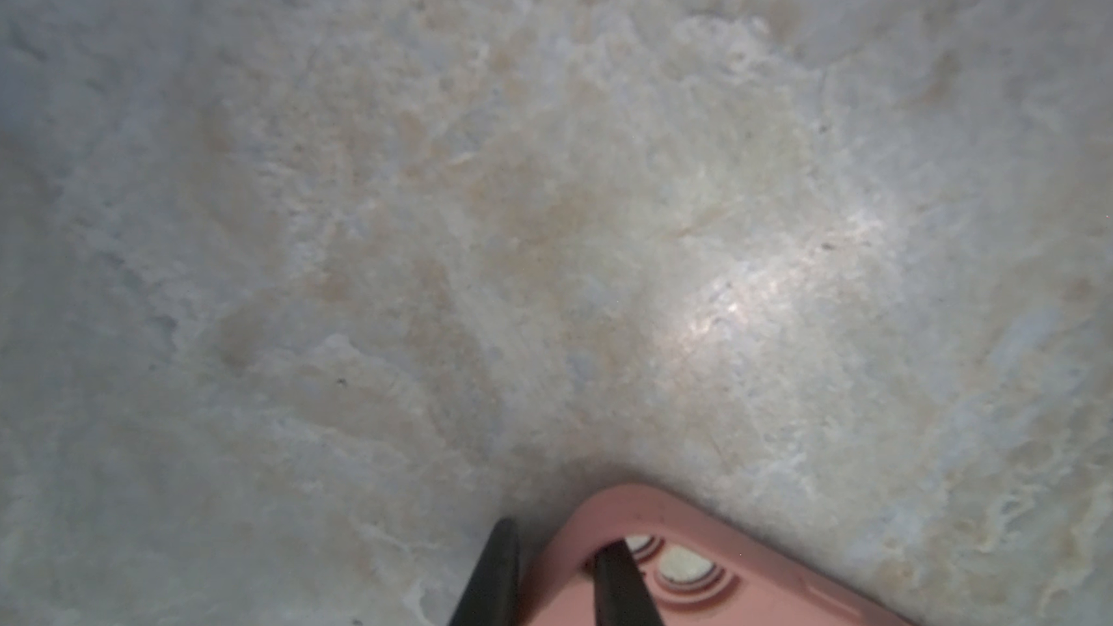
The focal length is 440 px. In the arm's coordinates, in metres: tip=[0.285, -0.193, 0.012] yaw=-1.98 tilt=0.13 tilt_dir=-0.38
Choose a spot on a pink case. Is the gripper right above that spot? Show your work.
Pink case: at (762, 613)
Going straight down, the gripper lands at: (549, 544)
Error right in the image ≈ 0.052 m
Error up in the image ≈ -0.024 m
Image right, in the arm's axes = (cos(yaw), sin(yaw)) = (cos(-1.98), sin(-1.98)) = (-0.398, -0.917)
Image up, in the arm's axes = (-sin(yaw), cos(yaw)) = (0.917, -0.398)
Move = error right × image right + error up × image up = 0.052 × (-0.398, -0.917) + (-0.024) × (0.917, -0.398) = (-0.043, -0.038) m
Target = tip + move = (0.285, -0.193) + (-0.043, -0.038) = (0.242, -0.231) m
Length of the move = √((-0.043)² + (-0.038)²) = 0.057 m
Lined up (within 0.02 m)? 0.057 ≥ 0.02, so no
